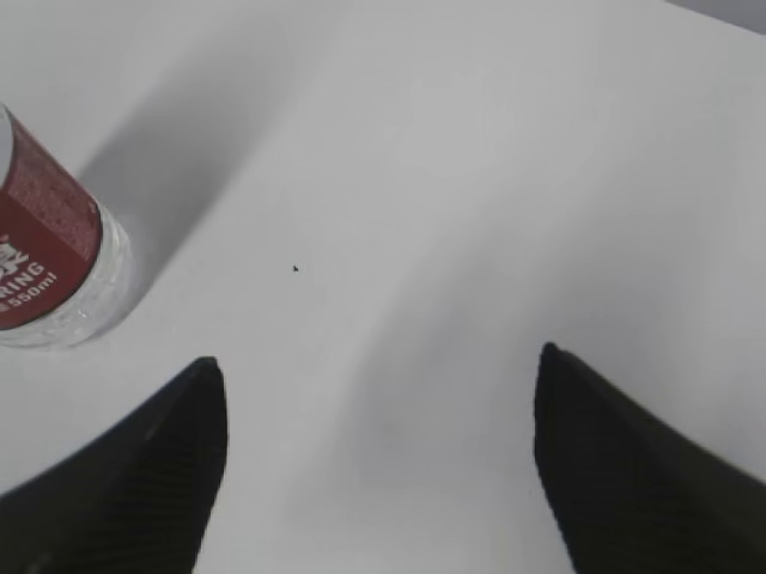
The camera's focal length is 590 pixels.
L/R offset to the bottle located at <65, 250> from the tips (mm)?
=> Laterally, the bottle located at <65, 250> lies away from the gripper tips by 103 mm to the left.
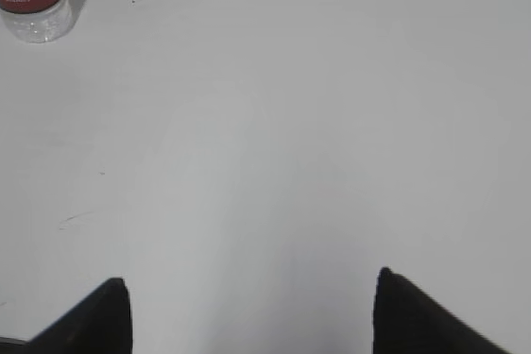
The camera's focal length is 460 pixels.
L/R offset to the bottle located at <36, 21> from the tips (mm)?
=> Laterally, the bottle located at <36, 21> lies away from the gripper tips by 195 mm to the left.
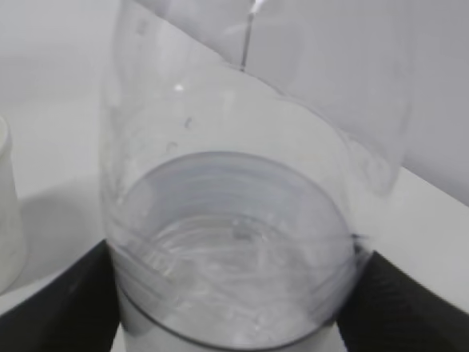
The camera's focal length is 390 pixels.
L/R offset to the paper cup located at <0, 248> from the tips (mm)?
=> Laterally, the paper cup located at <0, 248> lies away from the gripper tips by 114 mm to the left.
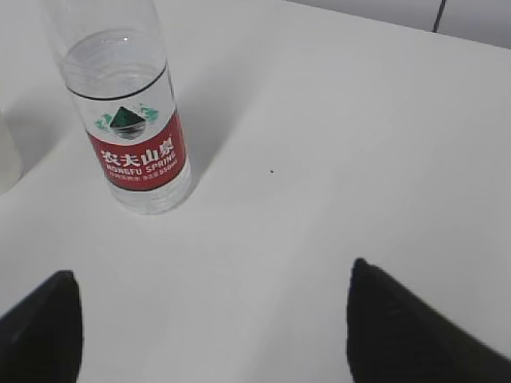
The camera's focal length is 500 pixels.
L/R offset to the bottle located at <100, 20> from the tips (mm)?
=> Laterally, the bottle located at <100, 20> lies away from the gripper tips by 55 mm to the left.
